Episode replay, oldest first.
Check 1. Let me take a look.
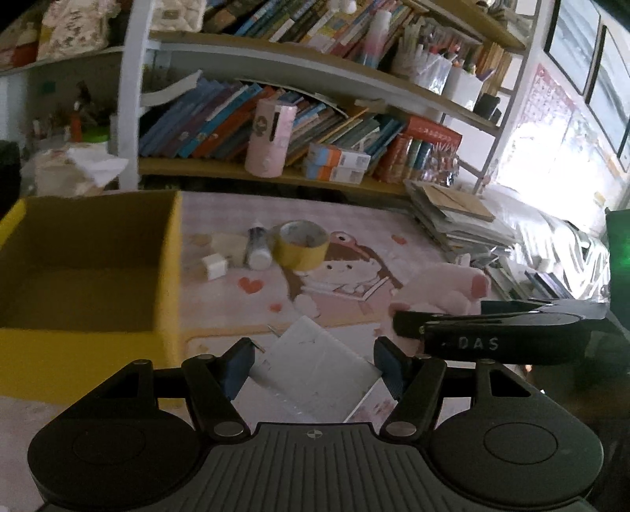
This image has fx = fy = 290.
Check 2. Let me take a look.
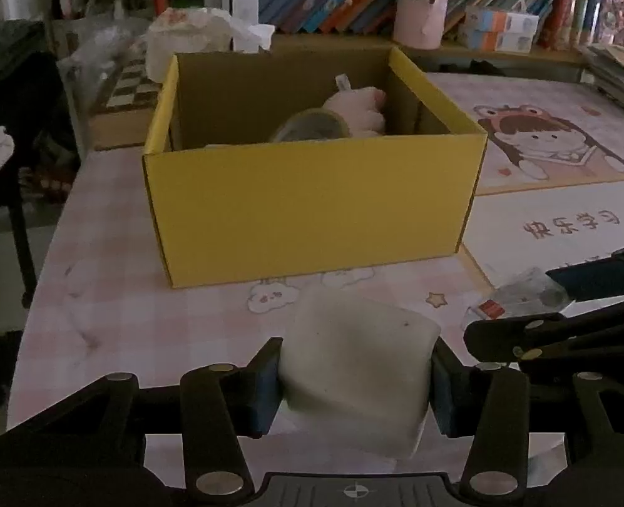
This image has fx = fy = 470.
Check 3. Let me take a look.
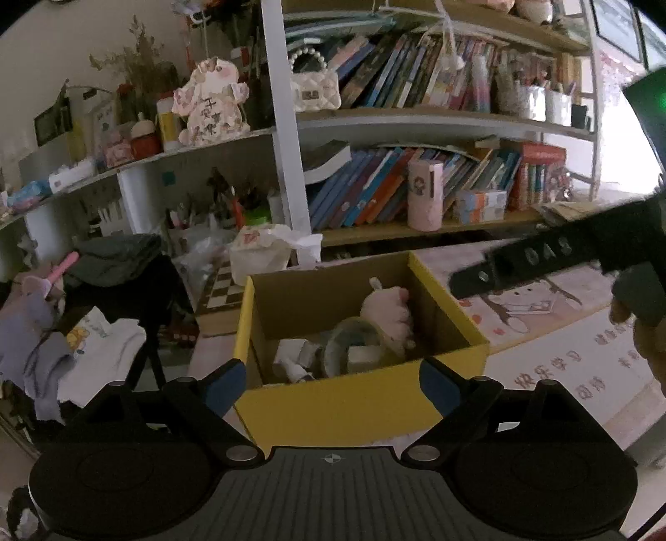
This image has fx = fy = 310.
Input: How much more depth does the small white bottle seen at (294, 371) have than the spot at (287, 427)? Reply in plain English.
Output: About 95 millimetres further away.
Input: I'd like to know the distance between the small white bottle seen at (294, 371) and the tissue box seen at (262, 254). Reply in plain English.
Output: My estimate is 210 millimetres.
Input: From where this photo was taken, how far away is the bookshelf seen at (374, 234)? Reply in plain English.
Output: I'd say 727 millimetres.
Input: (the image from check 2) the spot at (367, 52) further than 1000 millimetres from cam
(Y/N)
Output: N
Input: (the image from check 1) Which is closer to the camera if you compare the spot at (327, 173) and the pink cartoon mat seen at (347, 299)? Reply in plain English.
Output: That's the pink cartoon mat seen at (347, 299).
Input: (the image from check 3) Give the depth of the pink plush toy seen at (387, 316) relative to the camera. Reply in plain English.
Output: I'd say 406 millimetres.
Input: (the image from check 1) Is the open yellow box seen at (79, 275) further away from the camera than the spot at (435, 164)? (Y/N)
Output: N
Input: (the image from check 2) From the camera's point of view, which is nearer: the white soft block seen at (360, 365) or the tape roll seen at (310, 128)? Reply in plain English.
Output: The white soft block.
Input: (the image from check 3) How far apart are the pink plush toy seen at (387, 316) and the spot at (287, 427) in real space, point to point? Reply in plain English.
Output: ~200 millimetres
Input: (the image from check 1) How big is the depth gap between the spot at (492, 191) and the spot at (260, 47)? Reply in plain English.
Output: 616 millimetres, approximately.
